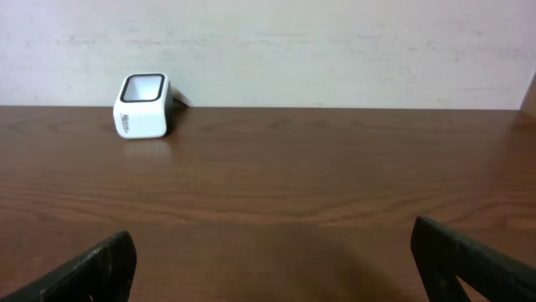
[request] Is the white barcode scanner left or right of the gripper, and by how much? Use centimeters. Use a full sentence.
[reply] The side-to-side move that centers the gripper on the white barcode scanner is 21.1 cm to the left.
